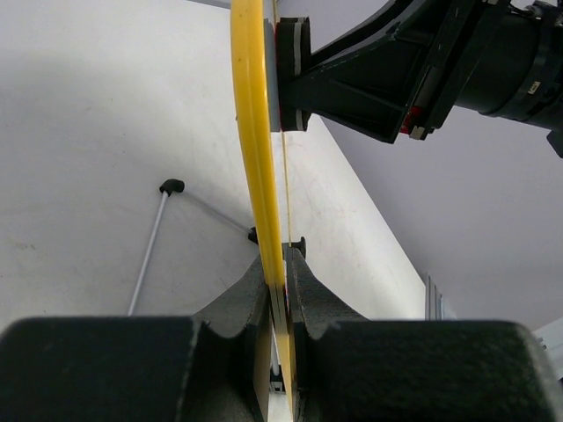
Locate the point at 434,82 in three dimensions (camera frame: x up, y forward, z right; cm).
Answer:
(7.7, 19.6, 8.6)

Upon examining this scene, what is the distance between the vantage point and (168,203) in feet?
1.000

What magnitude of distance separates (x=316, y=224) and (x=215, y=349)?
18.48 inches

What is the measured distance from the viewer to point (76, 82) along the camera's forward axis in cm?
28.2

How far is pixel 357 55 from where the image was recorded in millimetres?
199

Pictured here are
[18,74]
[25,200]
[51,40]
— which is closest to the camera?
[25,200]

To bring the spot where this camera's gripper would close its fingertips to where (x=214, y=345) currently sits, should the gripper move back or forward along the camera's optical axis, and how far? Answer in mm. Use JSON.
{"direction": "back", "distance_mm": 108}

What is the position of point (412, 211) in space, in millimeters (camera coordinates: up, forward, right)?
(12, 797, 298)

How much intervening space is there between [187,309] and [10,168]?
15.4 cm

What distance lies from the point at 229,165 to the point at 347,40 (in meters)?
0.210

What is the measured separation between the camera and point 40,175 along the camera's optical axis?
22.8 cm

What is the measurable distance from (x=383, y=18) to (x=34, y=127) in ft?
0.812

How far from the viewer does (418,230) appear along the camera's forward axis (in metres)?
0.809

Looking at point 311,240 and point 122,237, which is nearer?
point 122,237

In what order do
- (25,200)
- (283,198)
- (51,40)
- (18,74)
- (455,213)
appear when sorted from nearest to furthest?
(25,200)
(18,74)
(51,40)
(283,198)
(455,213)

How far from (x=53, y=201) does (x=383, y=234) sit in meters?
0.620

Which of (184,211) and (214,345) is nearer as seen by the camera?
(214,345)

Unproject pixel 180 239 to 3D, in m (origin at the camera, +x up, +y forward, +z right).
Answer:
(-0.020, 0.299, -0.089)

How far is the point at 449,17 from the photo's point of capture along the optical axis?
6.67 inches

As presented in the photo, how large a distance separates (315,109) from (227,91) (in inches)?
11.11

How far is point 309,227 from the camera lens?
0.489m

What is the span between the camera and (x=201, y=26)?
49.1 cm

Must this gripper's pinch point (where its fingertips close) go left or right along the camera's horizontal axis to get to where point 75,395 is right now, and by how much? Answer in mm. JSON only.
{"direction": "left", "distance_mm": 16}

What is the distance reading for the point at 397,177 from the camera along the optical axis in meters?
0.776

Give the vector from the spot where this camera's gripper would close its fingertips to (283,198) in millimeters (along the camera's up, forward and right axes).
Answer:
(42, 318, 2)

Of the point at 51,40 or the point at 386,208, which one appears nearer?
the point at 51,40

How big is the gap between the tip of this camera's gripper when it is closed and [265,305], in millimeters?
58
